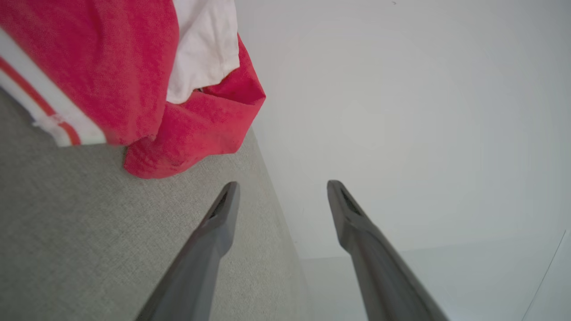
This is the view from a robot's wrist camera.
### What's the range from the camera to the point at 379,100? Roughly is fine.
Around 533 mm

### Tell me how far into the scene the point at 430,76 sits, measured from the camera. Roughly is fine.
Around 492 mm

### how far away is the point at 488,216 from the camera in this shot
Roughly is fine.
Around 663 mm

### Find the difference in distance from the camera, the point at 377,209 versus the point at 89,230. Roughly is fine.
Around 570 mm

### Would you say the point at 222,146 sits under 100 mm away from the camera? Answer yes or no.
No

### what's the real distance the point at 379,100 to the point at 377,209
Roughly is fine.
Around 353 mm

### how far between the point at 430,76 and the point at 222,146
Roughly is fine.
Around 510 mm

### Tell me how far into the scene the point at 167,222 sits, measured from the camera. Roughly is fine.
Around 180 mm

